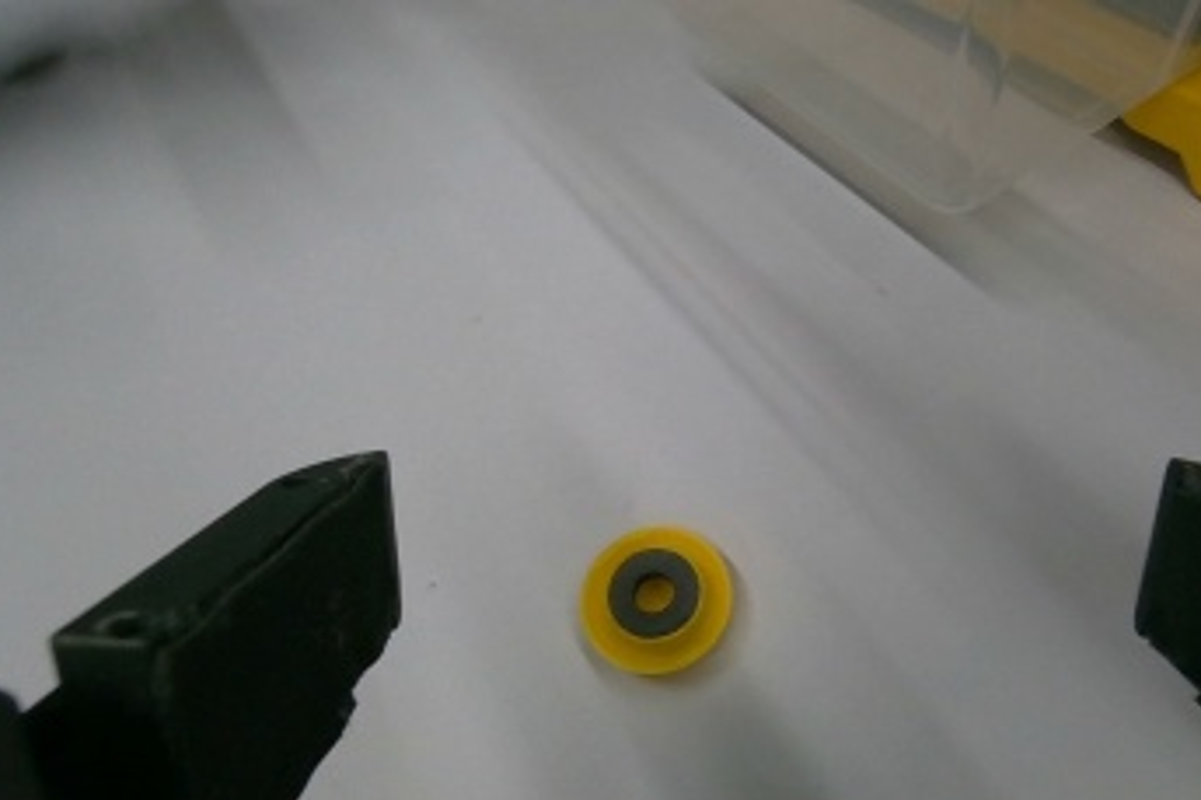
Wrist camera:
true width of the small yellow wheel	30 millimeters
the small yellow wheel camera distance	151 millimeters
